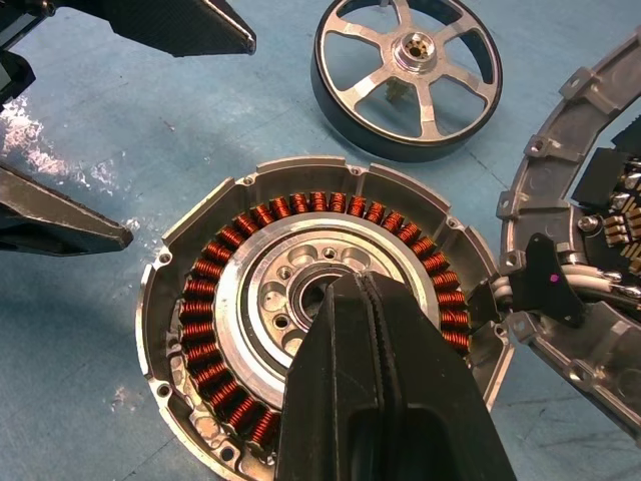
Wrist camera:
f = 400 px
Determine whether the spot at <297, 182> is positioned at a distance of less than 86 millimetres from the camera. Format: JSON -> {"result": false}
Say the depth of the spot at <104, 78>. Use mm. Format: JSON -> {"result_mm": 183}
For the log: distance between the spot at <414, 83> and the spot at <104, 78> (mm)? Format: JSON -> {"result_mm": 141}
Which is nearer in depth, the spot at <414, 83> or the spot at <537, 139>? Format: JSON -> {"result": "spot at <537, 139>"}
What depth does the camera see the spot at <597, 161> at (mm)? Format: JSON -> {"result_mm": 95}
